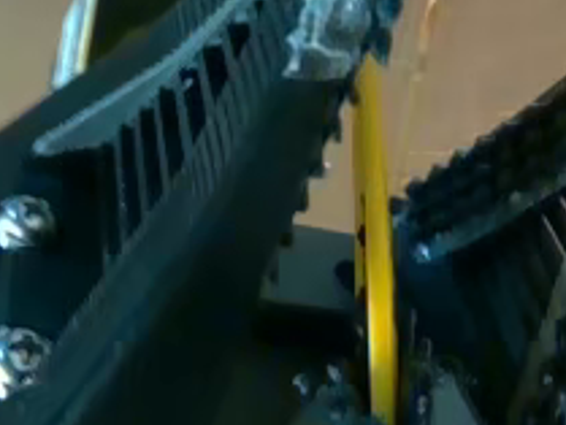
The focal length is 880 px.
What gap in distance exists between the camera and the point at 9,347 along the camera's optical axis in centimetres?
10.0

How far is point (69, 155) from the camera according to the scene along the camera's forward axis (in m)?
0.12

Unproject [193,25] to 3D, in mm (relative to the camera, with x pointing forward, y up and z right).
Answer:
(97, 21, -10)

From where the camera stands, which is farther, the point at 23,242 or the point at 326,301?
the point at 326,301

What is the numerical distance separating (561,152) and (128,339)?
0.07m

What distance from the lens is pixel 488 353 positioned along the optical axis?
5.02 inches

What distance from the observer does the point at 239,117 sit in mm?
81

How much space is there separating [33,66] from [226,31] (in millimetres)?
774

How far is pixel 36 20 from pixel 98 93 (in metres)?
0.76

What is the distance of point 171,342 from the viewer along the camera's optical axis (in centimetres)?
8.5

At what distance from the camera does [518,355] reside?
0.12m

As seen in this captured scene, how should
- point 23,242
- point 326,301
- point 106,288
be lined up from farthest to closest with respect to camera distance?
point 326,301 → point 23,242 → point 106,288

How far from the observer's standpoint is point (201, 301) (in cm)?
8.4

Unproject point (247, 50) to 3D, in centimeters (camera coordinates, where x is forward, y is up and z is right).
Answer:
(8.5, 1.6, -0.3)

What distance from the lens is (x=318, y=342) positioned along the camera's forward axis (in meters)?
0.14

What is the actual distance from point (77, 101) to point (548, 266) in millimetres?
67

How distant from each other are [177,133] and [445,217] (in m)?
0.05

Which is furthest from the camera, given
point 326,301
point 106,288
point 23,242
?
point 326,301

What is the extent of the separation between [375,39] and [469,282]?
66mm

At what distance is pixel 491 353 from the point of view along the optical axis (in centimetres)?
12.7

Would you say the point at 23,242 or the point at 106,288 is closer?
the point at 106,288

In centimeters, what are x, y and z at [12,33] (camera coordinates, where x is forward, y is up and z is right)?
(82.1, 16.6, -24.8)
